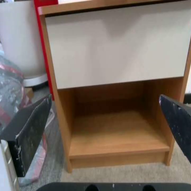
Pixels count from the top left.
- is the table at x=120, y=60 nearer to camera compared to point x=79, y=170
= Yep.
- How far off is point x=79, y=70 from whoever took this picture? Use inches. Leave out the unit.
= 13.8
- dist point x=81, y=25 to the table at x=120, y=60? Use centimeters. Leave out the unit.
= 11.8
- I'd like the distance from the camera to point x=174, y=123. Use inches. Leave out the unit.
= 4.0
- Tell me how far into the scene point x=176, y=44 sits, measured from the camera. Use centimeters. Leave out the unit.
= 33.2
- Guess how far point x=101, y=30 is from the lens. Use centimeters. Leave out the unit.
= 31.4
